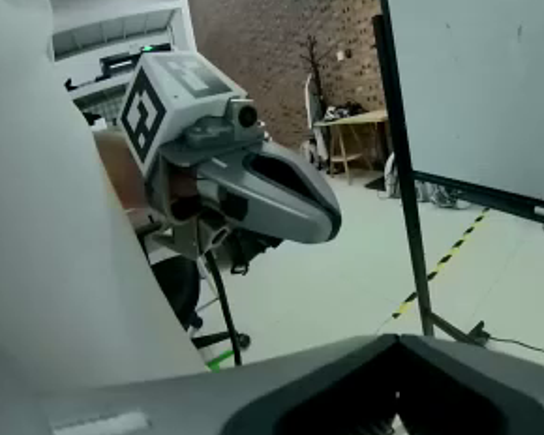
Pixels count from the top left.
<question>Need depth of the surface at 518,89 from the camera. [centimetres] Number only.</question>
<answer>23</answer>
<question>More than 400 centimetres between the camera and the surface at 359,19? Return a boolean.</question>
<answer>false</answer>
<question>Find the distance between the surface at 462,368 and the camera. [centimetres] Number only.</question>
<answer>7</answer>
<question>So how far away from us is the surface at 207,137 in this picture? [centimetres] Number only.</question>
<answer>22</answer>
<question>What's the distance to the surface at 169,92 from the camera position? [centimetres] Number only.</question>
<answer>20</answer>
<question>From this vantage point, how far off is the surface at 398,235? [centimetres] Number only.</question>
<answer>170</answer>
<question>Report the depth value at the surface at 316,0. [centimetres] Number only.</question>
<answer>280</answer>
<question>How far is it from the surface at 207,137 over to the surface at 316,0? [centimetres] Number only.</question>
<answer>356</answer>
